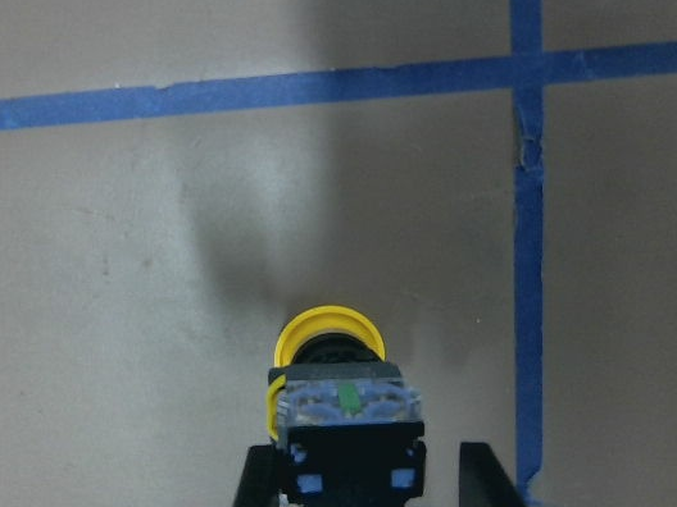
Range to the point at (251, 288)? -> around 0.207 m
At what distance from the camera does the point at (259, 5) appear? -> around 0.188 m
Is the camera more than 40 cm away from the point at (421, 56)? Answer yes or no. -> no
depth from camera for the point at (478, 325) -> around 0.214 m
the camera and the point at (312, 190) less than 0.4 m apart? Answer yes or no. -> yes
